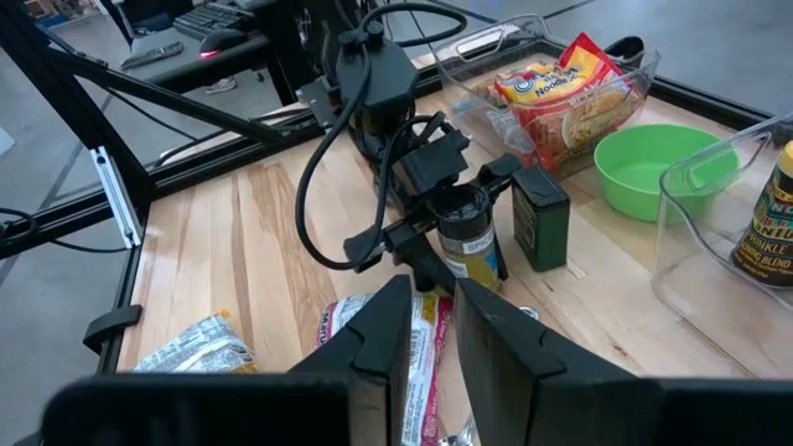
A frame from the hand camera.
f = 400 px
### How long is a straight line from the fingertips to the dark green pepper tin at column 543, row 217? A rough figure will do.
Around 25 cm to the dark green pepper tin.

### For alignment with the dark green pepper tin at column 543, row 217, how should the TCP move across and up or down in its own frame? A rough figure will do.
Move the gripper 11 cm to the right and 5 cm down.

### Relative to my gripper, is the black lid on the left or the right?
I'm going with right.

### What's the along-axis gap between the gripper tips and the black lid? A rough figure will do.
Close to 19 cm.

